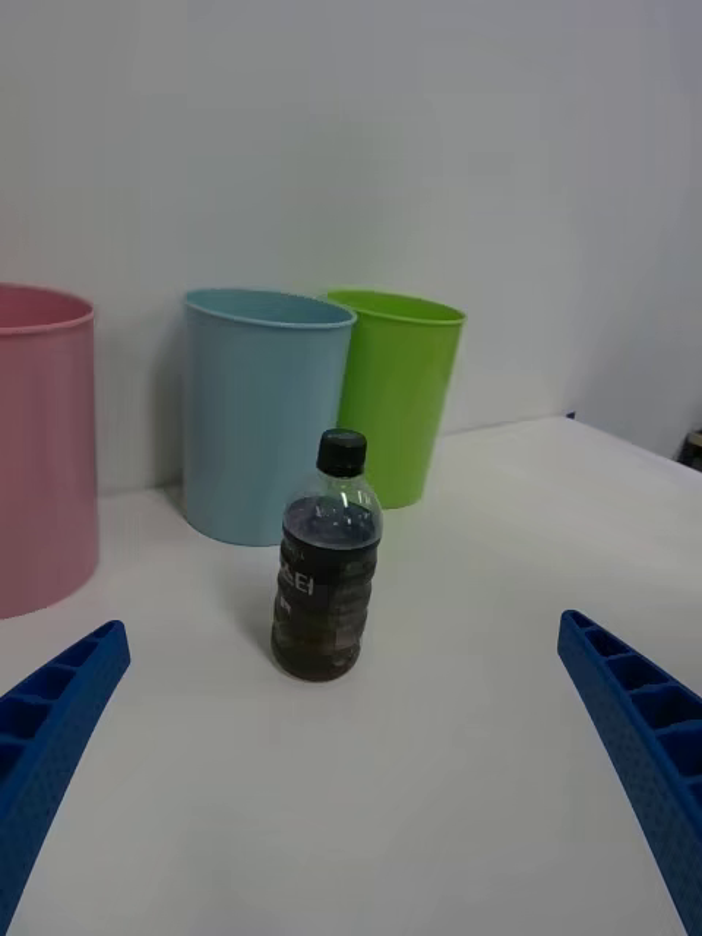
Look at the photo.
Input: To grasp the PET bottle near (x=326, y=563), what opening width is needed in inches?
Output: 2.6 inches
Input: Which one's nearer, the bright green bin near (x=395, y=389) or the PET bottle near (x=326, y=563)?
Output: the PET bottle
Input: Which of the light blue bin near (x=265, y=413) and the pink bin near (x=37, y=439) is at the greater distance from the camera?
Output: the light blue bin
